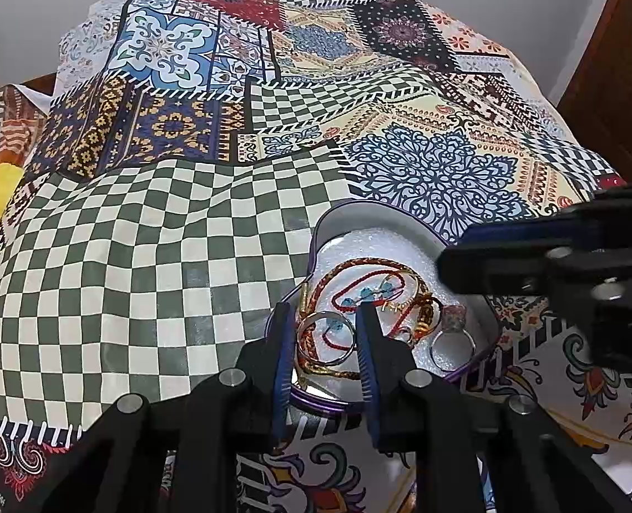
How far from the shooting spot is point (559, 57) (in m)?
1.386

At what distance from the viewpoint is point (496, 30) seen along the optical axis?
4.029 ft

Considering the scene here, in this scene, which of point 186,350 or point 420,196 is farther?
point 420,196

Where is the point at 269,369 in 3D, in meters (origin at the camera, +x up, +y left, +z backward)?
(-0.031, 0.013, -0.089)

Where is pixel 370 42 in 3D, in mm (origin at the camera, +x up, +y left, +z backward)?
(367, -93, -500)

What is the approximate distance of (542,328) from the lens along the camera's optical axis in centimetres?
14.0

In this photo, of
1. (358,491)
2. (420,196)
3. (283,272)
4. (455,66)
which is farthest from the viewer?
(455,66)

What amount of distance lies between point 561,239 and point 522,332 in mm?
82

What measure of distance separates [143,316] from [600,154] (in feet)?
6.712

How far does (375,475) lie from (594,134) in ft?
6.760

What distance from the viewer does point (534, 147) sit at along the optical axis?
0.878 ft

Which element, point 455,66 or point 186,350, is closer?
point 186,350

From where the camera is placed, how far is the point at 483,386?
0.468 ft

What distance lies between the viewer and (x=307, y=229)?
0.637 feet

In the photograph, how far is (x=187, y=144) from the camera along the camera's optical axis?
252 mm

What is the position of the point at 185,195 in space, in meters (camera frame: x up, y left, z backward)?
(0.039, 0.087, -0.211)

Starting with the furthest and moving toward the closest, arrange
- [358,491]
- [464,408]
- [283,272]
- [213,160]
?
[213,160]
[283,272]
[358,491]
[464,408]

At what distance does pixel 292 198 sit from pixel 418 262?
86mm

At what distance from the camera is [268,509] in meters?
0.115

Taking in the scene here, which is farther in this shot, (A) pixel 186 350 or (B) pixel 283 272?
(B) pixel 283 272

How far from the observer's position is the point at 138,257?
0.170 metres

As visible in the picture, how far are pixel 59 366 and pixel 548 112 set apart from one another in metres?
0.661

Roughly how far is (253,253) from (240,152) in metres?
0.120
